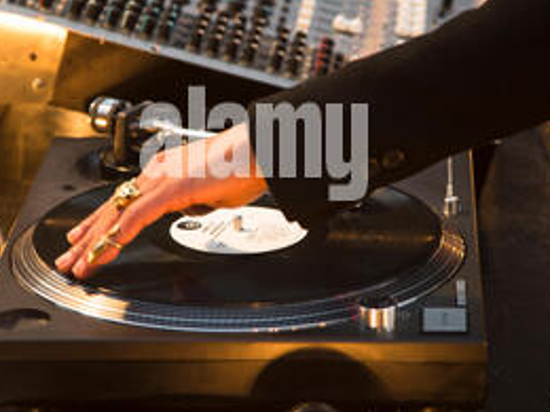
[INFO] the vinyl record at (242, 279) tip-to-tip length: 0.34 meters
